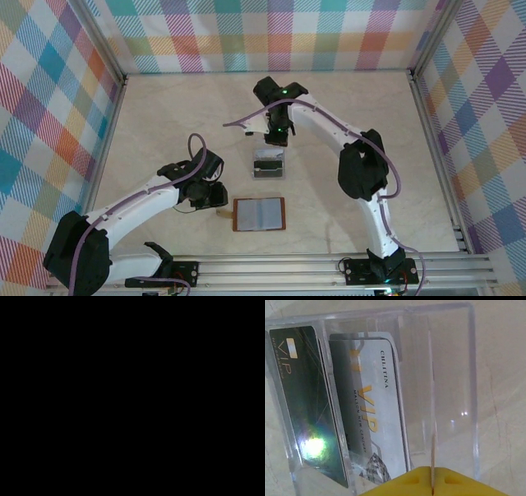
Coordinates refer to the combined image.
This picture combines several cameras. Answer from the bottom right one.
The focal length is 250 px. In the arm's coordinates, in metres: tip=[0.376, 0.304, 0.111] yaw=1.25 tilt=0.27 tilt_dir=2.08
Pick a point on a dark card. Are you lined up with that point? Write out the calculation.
Dark card: pixel (306, 398)
Where the gripper would land: (407, 403)
Error right in the picture ~ -0.059 m
Error up in the picture ~ 0.016 m
Picture right, in the arm's axes = (cos(yaw), sin(yaw)) = (cos(1.25), sin(1.25)) = (0.315, 0.949)
Picture up, in the arm's axes = (-sin(yaw), cos(yaw)) = (-0.949, 0.315)
Move = error right * picture right + error up * picture up = -0.059 * (0.315, 0.949) + 0.016 * (-0.949, 0.315) = (-0.034, -0.051) m
Target = tip + move = (0.376, 0.304) + (-0.034, -0.051) = (0.342, 0.253) m
Distance to move = sqrt((-0.034)**2 + (-0.051)**2) = 0.061 m
Lined up (within 0.02 m)? 0.061 >= 0.02, so no
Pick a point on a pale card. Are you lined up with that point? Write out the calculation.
Pale card: pixel (377, 405)
Where the gripper would land: (407, 403)
Error right in the picture ~ -0.020 m
Error up in the picture ~ 0.016 m
Picture right, in the arm's axes = (cos(yaw), sin(yaw)) = (cos(1.25), sin(1.25)) = (0.315, 0.949)
Picture up, in the arm's axes = (-sin(yaw), cos(yaw)) = (-0.949, 0.315)
Move = error right * picture right + error up * picture up = -0.020 * (0.315, 0.949) + 0.016 * (-0.949, 0.315) = (-0.021, -0.014) m
Target = tip + move = (0.376, 0.304) + (-0.021, -0.014) = (0.355, 0.290) m
Distance to move = sqrt((-0.021)**2 + (-0.014)**2) = 0.025 m
Lined up (within 0.02 m)? 0.025 >= 0.02, so no
